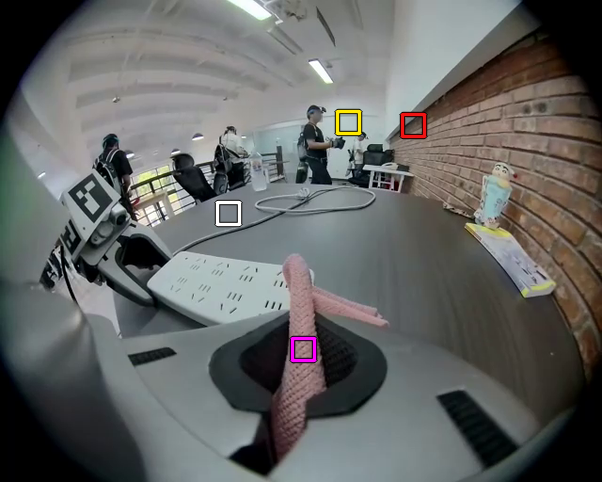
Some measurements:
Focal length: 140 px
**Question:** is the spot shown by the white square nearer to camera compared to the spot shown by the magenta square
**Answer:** No

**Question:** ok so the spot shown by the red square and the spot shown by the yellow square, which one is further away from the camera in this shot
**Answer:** The spot shown by the yellow square

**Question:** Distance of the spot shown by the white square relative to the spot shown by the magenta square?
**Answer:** 17.6 inches

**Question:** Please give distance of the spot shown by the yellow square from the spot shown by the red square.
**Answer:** 138.0 inches

